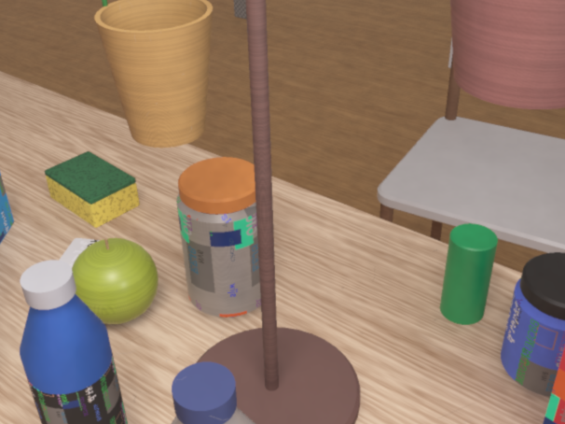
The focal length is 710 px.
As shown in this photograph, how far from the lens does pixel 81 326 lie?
1.381 ft

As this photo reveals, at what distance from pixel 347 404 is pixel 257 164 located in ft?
0.692

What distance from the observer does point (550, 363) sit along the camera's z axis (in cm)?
53.0

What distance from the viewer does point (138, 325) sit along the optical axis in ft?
2.058

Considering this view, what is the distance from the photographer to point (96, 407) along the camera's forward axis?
1.457 ft

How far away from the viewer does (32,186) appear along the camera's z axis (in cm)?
82.6

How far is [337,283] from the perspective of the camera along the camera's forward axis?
2.200 feet

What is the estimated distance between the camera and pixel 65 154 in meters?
0.888

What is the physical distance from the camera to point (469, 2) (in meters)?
0.303

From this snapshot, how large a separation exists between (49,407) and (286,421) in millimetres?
174

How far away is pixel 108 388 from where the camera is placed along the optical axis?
0.449 m

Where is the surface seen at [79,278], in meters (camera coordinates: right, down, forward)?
(-0.172, 0.057, 0.592)

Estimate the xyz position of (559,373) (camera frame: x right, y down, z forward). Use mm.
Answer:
(161, 93, 417)

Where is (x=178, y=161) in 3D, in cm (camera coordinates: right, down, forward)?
(-12.9, -6.3, 86.7)
